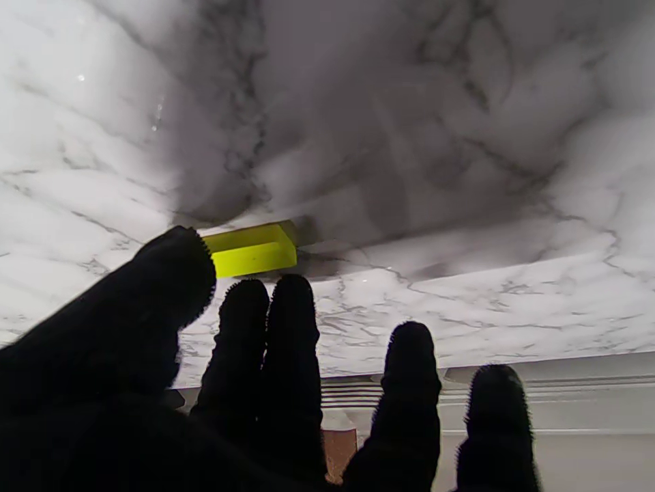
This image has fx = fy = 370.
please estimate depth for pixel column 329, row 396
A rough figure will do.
51 centimeters.
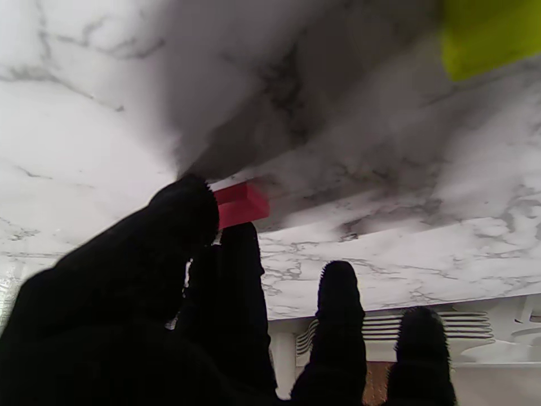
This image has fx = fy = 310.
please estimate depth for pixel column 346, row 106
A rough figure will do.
8 centimeters.
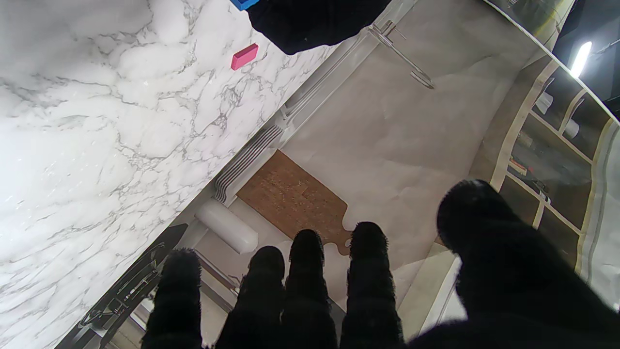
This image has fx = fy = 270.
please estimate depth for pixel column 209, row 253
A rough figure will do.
62 centimeters.
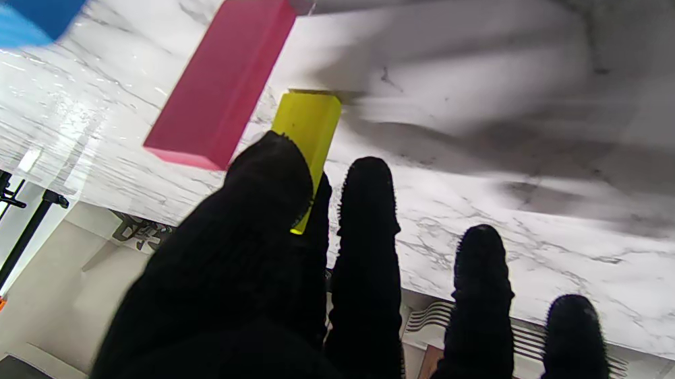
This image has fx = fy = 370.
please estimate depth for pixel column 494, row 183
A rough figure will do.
13 centimeters.
